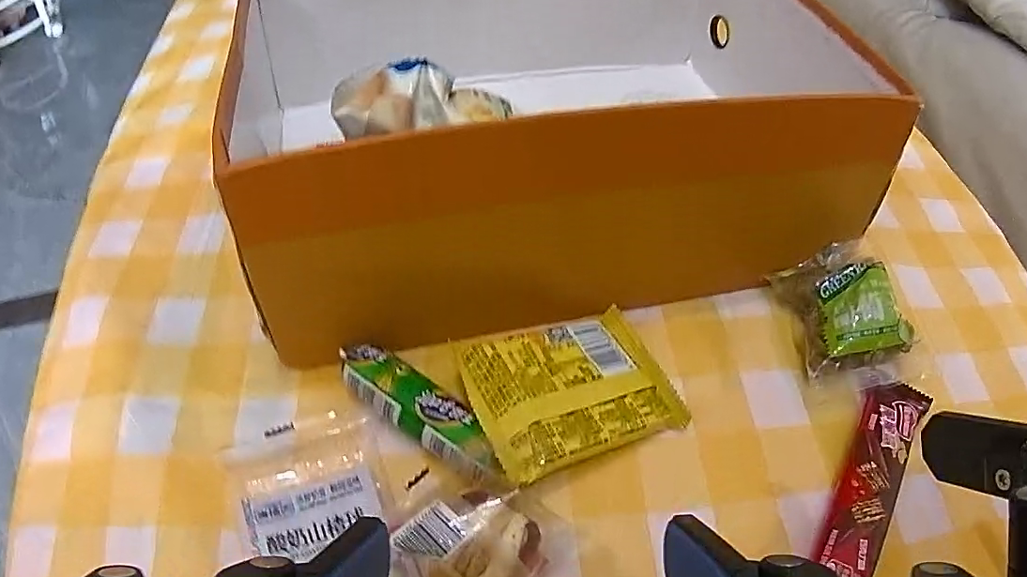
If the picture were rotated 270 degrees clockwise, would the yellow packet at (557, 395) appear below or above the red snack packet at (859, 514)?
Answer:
below
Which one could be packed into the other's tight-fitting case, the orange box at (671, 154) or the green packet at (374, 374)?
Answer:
the green packet
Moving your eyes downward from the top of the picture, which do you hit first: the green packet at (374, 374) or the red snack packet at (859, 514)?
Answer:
the green packet
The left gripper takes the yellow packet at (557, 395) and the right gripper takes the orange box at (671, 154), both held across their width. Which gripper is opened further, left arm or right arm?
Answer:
right arm
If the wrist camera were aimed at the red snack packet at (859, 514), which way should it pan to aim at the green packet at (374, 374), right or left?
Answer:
left
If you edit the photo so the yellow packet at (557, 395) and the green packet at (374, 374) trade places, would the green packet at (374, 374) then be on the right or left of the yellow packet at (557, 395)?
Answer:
right
